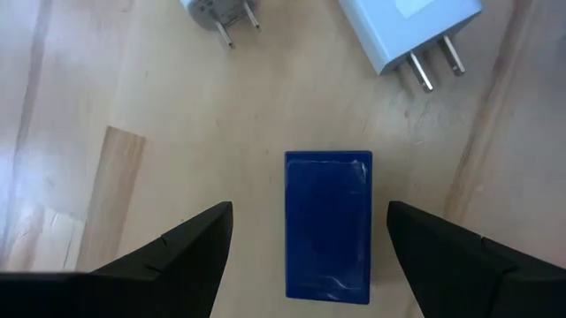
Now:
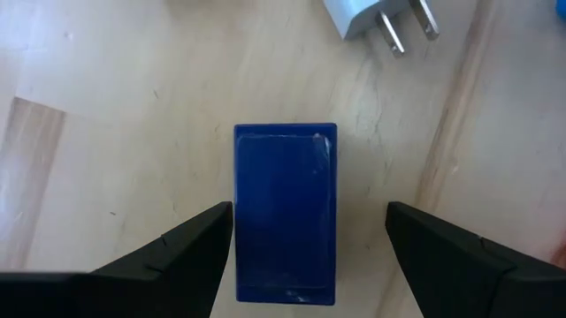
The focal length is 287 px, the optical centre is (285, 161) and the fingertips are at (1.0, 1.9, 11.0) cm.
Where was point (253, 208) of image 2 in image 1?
[298, 220]
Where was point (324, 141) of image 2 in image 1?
[361, 166]
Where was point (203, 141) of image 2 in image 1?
[257, 162]
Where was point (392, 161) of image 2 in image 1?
[421, 180]
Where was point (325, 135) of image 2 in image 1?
[362, 161]
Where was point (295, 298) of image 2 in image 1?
[333, 296]
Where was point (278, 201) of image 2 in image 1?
[320, 216]
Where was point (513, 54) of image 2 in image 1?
[537, 84]
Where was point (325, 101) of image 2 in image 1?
[361, 127]
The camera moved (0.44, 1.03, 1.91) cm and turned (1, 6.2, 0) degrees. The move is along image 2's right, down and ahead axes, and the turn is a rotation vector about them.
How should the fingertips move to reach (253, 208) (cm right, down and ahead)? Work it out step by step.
Match in image 1: (298, 220)
Lens distortion: small
With the camera's turn undone = (298, 220) rotated by (-1, -6.2, 0) degrees = (267, 225)
Parallax in y = 225 - 208 = 17 px
Pixels from centre = 225 - 161 = 64 px
Depth = (focal length × move down - pixels from centre × move ahead) / parallax = (287 × 1.03 - 64 × 1.91) / 17 = (295.61 - 122.24) / 17 = 173.37 / 17 = 10.2 cm
Right of the camera = (x - centre x) × depth / focal length = (253 - 285) × 10.2 / 287 = -1.1 cm
Down from the camera = (y - centre y) × depth / focal length = (208 - 161) × 10.2 / 287 = 1.7 cm
From the fingertips = (right, down, depth) - fingertips = (-1.1, 1.7, 10.2) - (1.0, 1.9, 11.0) = (-2.1, -0.2, -0.8) cm
Would closing now pinch that exact spot? maybe
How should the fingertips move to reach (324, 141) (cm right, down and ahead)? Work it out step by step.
Match in image 1: (361, 166)
Lens distortion: small
With the camera's turn undone = (361, 166) rotated by (-1, -6.2, 0) degrees = (329, 171)
Parallax in y = 171 - 141 = 30 px
Pixels from centre = 171 - 161 = 10 px
Depth = (focal length × move down - pixels from centre × move ahead) / parallax = (287 × 1.03 - 10 × 1.91) / 30 = (295.61 - 19.1) / 30 = 276.51 / 30 = 9.2 cm
Right of the camera = (x - centre x) × depth / focal length = (324 - 285) × 9.2 / 287 = 1.3 cm
Down from the camera = (y - centre y) × depth / focal length = (141 - 161) × 9.2 / 287 = -0.6 cm
From the fingertips = (right, down, depth) - fingertips = (1.3, -0.6, 9.2) - (1.0, 1.9, 11.0) = (0.3, -2.5, -1.8) cm
Would closing now pinch that exact spot? no
